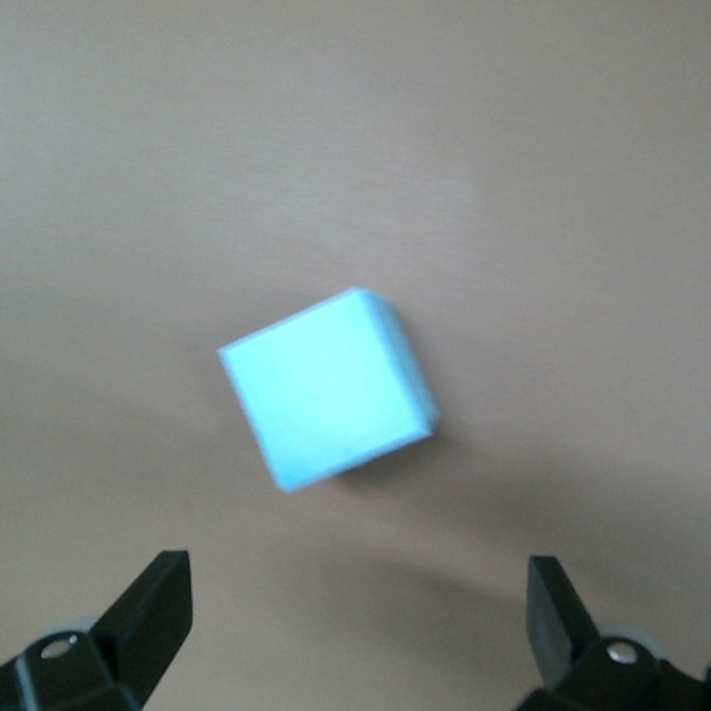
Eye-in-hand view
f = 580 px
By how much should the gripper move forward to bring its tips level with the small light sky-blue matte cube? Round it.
6 centimetres.
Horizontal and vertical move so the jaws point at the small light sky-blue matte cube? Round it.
2 centimetres to the left, 4 centimetres up.
